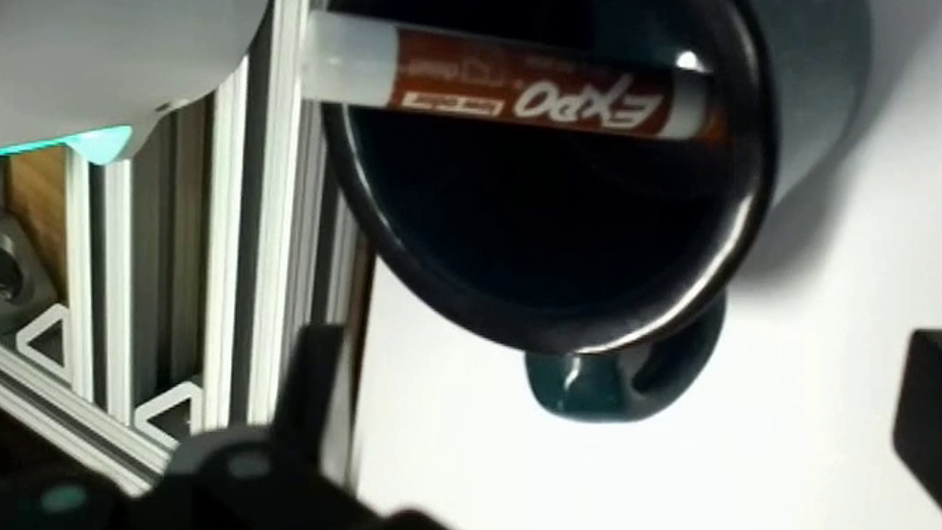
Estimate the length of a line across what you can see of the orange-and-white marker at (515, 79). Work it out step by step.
True span ≈ 1.6 cm
Endpoints: (509, 120), (521, 44)
Span in pixels = √((521 - 509)² + (120 - 44)²) = 77 px
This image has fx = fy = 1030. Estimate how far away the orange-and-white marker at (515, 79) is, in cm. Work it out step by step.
Depth = focal length × true span / span in pixels = 1030 × 1.6 / 77 = 21.4 cm
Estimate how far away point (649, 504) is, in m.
0.33
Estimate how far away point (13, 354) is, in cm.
45.3
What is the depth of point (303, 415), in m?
0.13
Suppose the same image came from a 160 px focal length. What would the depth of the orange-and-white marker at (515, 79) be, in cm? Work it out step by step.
Depth = focal length × true span / span in pixels = 160 × 1.6 / 77 = 3.3 cm
